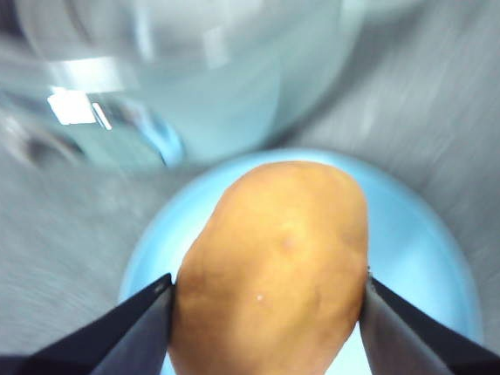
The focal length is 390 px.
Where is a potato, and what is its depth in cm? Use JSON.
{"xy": [270, 288], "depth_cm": 9.9}
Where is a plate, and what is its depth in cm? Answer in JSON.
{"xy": [417, 259], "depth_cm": 24.1}
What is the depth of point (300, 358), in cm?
10.1
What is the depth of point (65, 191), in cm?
26.5
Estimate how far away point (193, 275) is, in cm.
11.0
